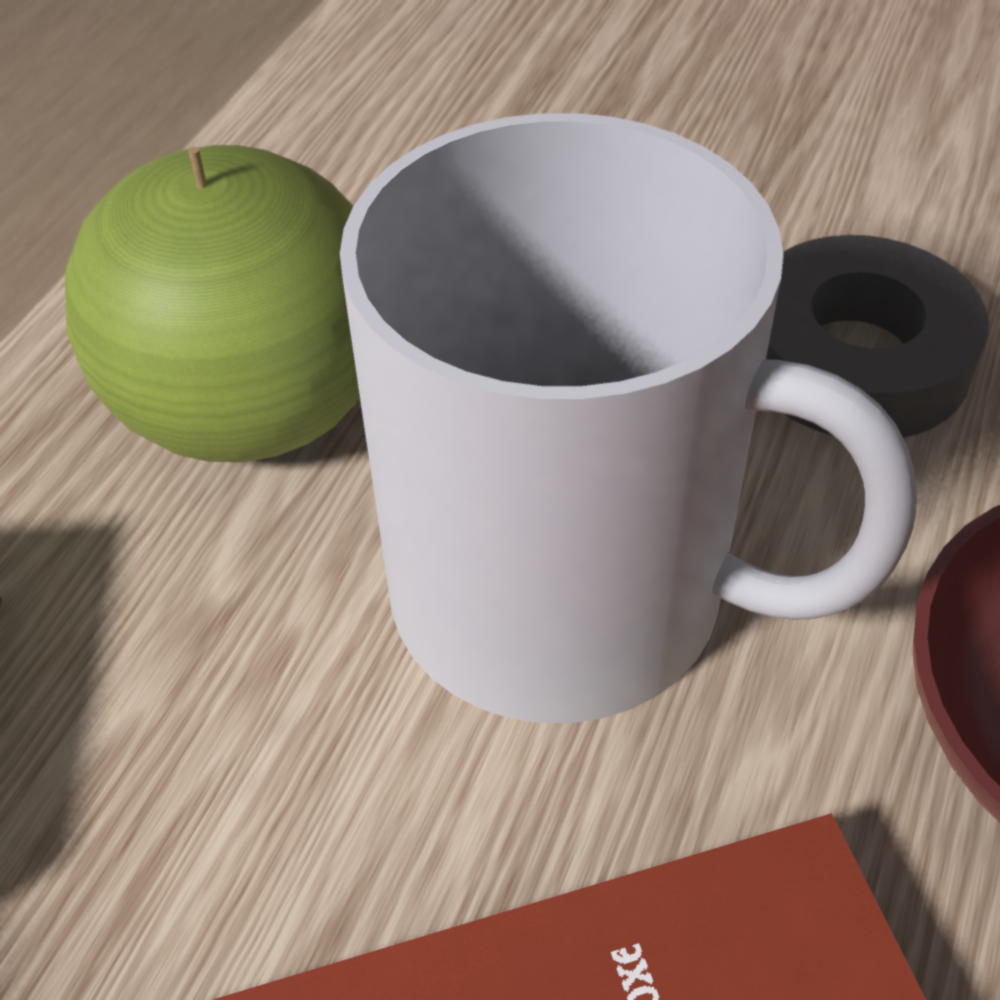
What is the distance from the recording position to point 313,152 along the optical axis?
456 millimetres

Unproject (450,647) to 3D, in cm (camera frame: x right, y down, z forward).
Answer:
(-1.1, 3.4, 29.9)

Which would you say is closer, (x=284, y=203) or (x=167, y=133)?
(x=284, y=203)

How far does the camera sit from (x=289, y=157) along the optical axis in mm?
455

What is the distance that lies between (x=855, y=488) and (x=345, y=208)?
154mm

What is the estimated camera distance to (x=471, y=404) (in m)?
0.232

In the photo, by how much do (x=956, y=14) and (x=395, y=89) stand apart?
8.59 inches

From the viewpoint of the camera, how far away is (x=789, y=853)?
27.1 cm

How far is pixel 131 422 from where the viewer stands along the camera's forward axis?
1.093 feet

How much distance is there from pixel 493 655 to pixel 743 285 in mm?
97

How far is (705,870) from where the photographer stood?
26.9 cm

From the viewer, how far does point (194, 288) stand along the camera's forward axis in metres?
0.307

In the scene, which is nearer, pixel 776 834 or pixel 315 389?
pixel 776 834

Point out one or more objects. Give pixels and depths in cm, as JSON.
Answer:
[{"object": "mug", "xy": [591, 486], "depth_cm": 24.4}]

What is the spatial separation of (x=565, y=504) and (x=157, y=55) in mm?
1749

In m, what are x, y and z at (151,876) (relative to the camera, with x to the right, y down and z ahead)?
(-0.076, 0.082, 0.288)

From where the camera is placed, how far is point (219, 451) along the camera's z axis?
334 millimetres

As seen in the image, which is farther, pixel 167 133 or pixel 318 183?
pixel 167 133
